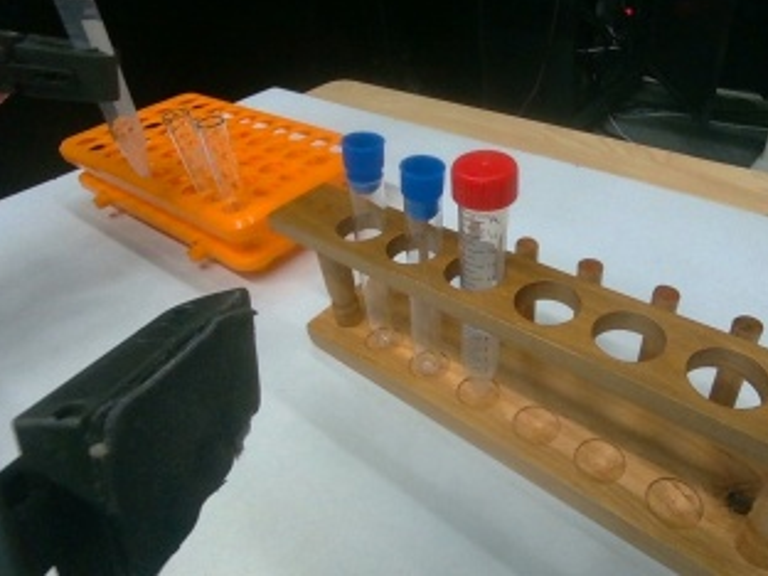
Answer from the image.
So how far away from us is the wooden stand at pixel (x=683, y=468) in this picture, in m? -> 0.206 m.
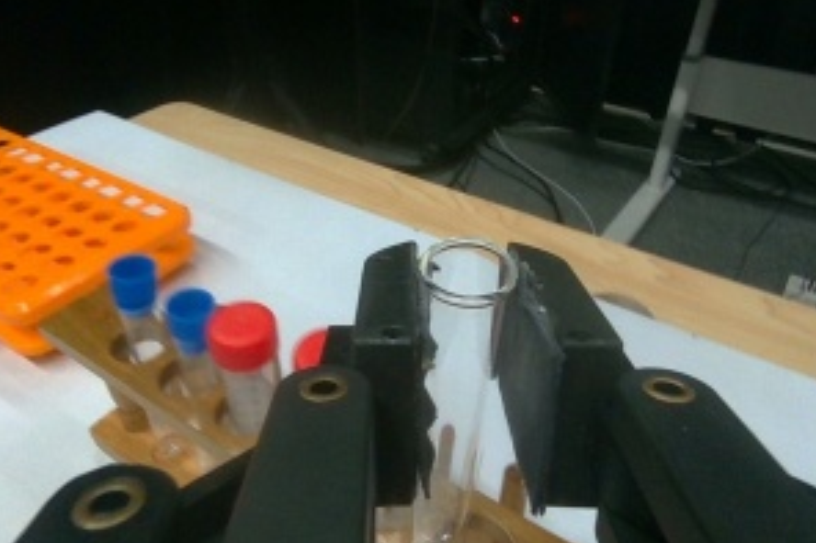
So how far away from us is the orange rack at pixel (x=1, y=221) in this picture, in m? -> 0.374 m.
